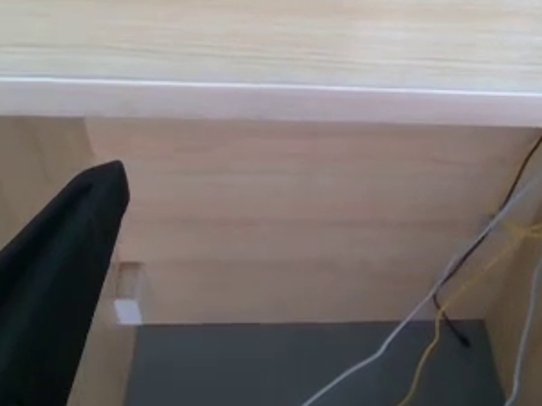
1. Please tell me the depth of the spot at column 313, row 379 as seen from the camera.
Roughly 116.3cm.
2. Please tell me the depth of the spot at column 400, row 67 as seen from the camera.
Roughly 26.6cm.
3. Please tell me the depth of the spot at column 434, row 208 as seen from the camera.
Roughly 99.0cm.
4. Please tell me the depth of the spot at column 244, row 181 as seen from the camera.
Roughly 93.6cm.
5. Please tell me the depth of the spot at column 356, row 291 as seen from the camera.
Roughly 116.9cm.
6. Please tell me the depth of the spot at column 439, row 22 as seen from the camera.
Roughly 28.8cm.
7. I want to know how far the spot at column 356, row 291 is from the spot at column 313, row 379.
Roughly 19.3cm.
